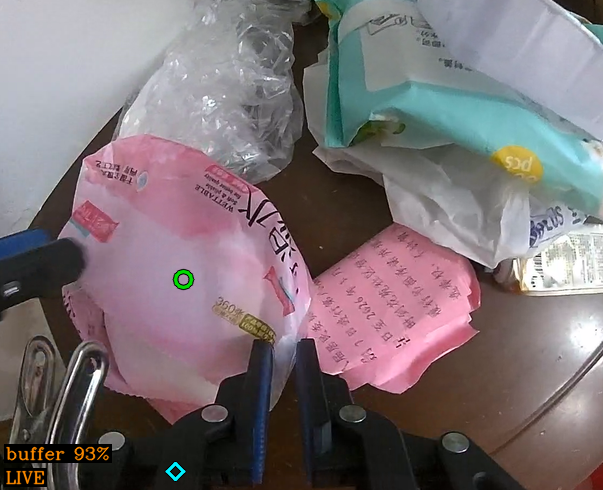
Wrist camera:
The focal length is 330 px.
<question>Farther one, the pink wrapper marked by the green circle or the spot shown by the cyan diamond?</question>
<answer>The pink wrapper marked by the green circle is the farther one.</answer>
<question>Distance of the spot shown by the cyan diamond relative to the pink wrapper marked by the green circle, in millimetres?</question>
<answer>That's roughly 79mm.</answer>
